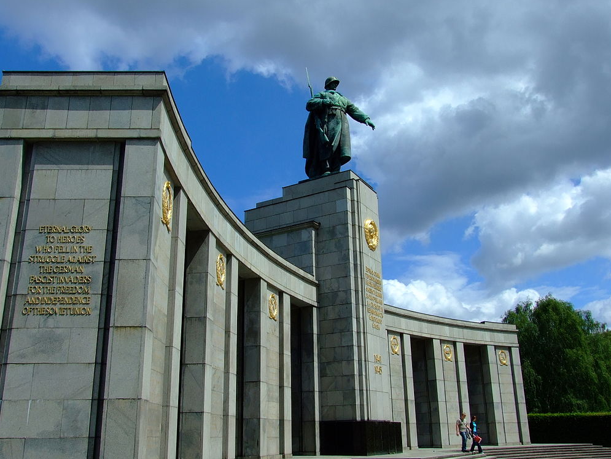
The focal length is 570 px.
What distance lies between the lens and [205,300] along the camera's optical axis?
55.1 ft

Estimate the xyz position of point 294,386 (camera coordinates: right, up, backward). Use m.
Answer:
(-0.48, -6.75, -24.35)

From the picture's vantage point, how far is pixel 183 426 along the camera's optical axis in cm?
1576

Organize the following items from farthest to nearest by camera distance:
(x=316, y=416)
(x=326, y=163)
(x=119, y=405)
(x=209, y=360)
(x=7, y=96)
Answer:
(x=326, y=163), (x=316, y=416), (x=209, y=360), (x=7, y=96), (x=119, y=405)

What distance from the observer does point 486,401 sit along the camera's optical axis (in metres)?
33.5

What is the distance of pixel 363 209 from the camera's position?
26.2 metres

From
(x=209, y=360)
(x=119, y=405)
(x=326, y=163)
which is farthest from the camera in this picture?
(x=326, y=163)

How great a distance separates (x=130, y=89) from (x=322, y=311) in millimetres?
14072

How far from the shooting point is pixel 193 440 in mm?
15572

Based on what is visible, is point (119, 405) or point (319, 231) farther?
point (319, 231)

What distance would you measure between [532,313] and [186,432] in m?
40.5

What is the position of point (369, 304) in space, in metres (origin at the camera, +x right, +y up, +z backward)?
(2.85, -3.32, -25.21)

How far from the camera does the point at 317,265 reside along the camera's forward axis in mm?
25721

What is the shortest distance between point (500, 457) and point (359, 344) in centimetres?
743

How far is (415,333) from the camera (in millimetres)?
30871

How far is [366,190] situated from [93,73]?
15609 millimetres

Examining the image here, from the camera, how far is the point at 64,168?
1343 centimetres

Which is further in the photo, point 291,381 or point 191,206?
point 291,381

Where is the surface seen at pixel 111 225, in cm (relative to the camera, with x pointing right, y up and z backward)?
(-445, 10, -1306)

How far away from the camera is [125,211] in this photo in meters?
13.0

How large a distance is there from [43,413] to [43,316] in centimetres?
203

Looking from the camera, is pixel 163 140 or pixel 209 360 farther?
pixel 209 360

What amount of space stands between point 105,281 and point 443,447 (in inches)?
915
